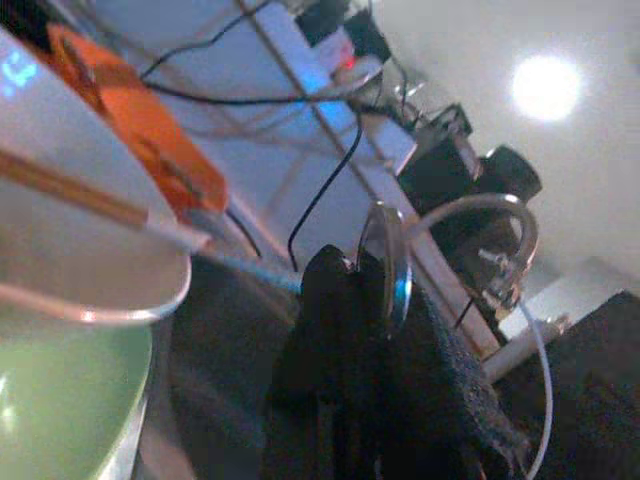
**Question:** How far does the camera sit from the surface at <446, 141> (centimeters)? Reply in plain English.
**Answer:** Estimated at 69.4 centimeters.

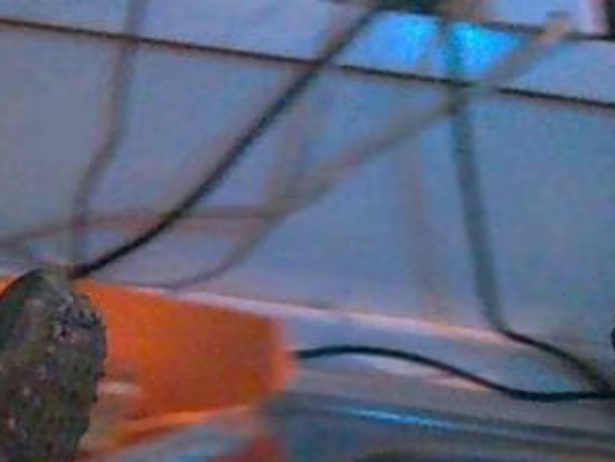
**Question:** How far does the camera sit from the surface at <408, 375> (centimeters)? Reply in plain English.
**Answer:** Estimated at 54.1 centimeters.

